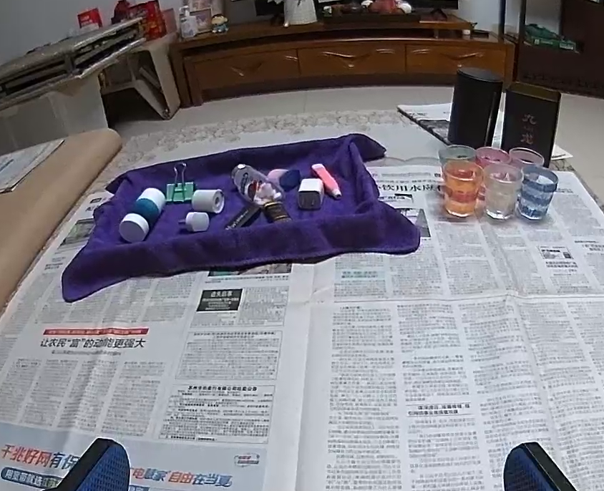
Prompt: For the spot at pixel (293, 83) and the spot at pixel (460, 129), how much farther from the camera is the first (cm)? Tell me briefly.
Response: Close to 162.7 centimetres.

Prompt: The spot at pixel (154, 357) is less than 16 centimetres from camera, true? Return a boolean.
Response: False

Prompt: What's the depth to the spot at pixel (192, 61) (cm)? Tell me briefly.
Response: 215.6 centimetres from the camera.

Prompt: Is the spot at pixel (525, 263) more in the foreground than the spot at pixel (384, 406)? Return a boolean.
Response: False

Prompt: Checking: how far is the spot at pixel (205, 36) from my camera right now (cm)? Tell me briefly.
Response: It's 212.0 centimetres away.

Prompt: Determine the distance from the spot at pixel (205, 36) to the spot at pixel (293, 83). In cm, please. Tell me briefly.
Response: Approximately 53.7 centimetres.

